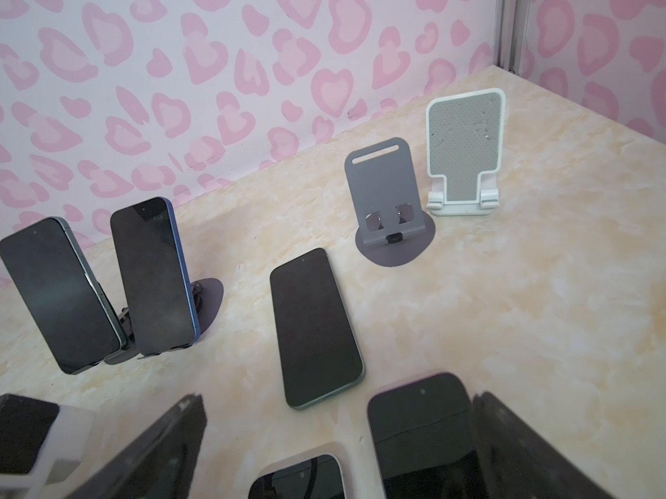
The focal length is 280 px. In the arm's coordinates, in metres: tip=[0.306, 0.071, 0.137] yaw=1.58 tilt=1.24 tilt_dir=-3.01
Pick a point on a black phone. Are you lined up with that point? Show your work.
Black phone: pixel (319, 352)
Spot straight below the gripper: (397, 465)
Error right in the picture ≈ -0.055 m
Error up in the picture ≈ 0.079 m
Picture right, in the arm's axes = (cos(yaw), sin(yaw)) = (cos(1.58), sin(1.58)) = (-0.009, 1.000)
Picture up, in the arm's axes = (-sin(yaw), cos(yaw)) = (-1.000, -0.009)
Move = error right × picture right + error up × picture up = -0.055 × (-0.009, 1.000) + 0.079 × (-1.000, -0.009) = (-0.079, -0.056) m
New position = tip + move = (0.306, 0.071) + (-0.079, -0.056) = (0.227, 0.015) m
Length of the move = √((-0.079)² + (-0.056)²) = 0.097 m
Lined up (within 0.02 m)? 0.097 ≥ 0.02, so no
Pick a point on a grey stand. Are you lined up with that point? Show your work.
Grey stand: pixel (394, 236)
Spot straight below the gripper: (397, 465)
Error right in the picture ≈ 0.029 m
Error up in the picture ≈ 0.165 m
Picture right, in the arm's axes = (cos(yaw), sin(yaw)) = (cos(1.58), sin(1.58)) = (-0.009, 1.000)
Picture up, in the arm's axes = (-sin(yaw), cos(yaw)) = (-1.000, -0.009)
Move = error right × picture right + error up × picture up = 0.029 × (-0.009, 1.000) + 0.165 × (-1.000, -0.009) = (-0.165, 0.028) m
New position = tip + move = (0.306, 0.071) + (-0.165, 0.028) = (0.141, 0.099) m
Length of the move = √((-0.165)² + 0.028²) = 0.167 m
Lined up (within 0.02 m)? 0.167 ≥ 0.02, so no
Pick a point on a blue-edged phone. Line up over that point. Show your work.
Blue-edged phone: pixel (158, 293)
Spot straight below the gripper: (397, 465)
Error right in the picture ≈ -0.213 m
Error up in the picture ≈ 0.140 m
Picture right, in the arm's axes = (cos(yaw), sin(yaw)) = (cos(1.58), sin(1.58)) = (-0.009, 1.000)
Picture up, in the arm's axes = (-sin(yaw), cos(yaw)) = (-1.000, -0.009)
Move = error right × picture right + error up × picture up = -0.213 × (-0.009, 1.000) + 0.140 × (-1.000, -0.009) = (-0.138, -0.214) m
New position = tip + move = (0.306, 0.071) + (-0.138, -0.214) = (0.168, -0.143) m
Length of the move = √((-0.138)² + (-0.214)²) = 0.255 m
Lined up to begin with (within 0.02 m)? 0.255 ≥ 0.02, so no
